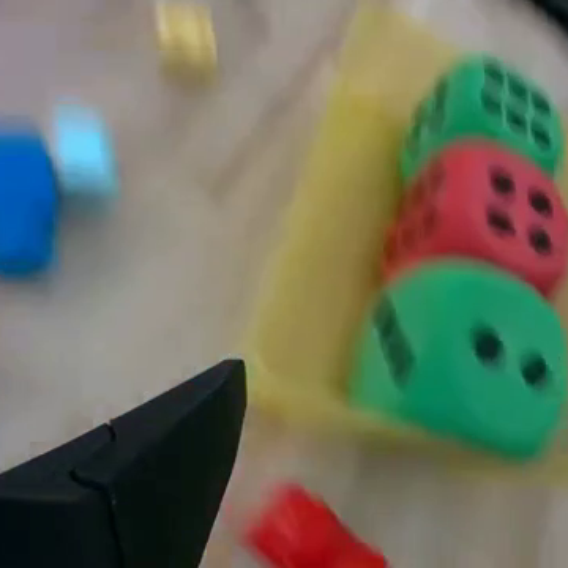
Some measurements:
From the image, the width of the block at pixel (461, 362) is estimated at 10.1 centimetres.
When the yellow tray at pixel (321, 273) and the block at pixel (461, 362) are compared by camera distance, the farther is the yellow tray.
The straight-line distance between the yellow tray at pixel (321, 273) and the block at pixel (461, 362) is 11.5 centimetres.
